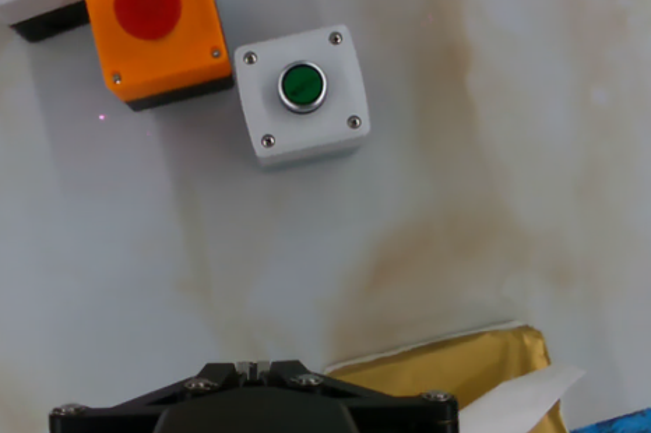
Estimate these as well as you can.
### With the gripper fingers opening to 1.3 cm, is the green button at (301, 83) too wide to fit between them?
Yes.

### If the robot picked up the red button at (148, 0), would it need to carry it left or right to reach the green button at (301, 83)?
Right.

### To bring the green button at (301, 83) over to the red button at (148, 0), does the robot need to move it down or up in the image?
Up.

